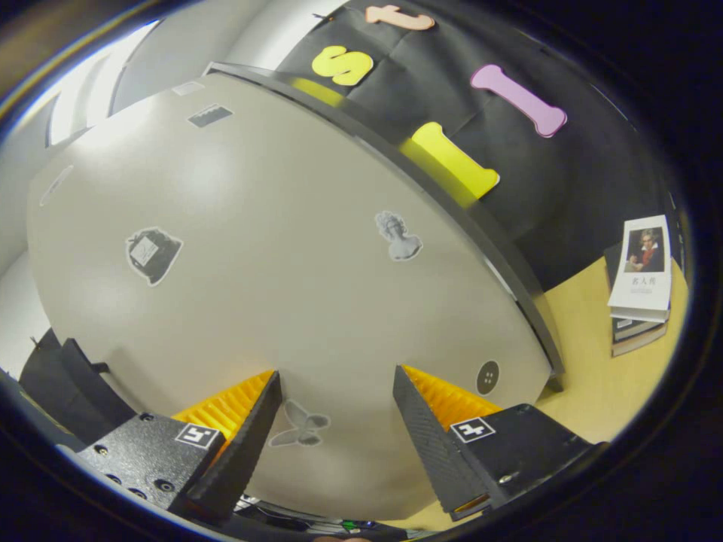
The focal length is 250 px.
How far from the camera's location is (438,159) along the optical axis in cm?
56.5

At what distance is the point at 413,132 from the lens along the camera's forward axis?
0.575 meters

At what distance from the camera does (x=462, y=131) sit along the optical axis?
50.4cm

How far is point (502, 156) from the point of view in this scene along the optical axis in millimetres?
482

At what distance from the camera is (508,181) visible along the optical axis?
503 mm

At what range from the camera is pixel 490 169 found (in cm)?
51.3

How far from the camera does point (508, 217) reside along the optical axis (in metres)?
0.542

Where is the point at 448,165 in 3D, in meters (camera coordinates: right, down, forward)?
(0.231, -0.305, 0.560)

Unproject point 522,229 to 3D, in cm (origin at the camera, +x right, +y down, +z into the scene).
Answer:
(41.9, -12.9, 53.8)

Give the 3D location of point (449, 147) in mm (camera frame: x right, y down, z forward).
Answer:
(239, -359, 540)

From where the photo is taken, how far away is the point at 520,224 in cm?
53.5

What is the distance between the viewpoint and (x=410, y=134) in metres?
0.581
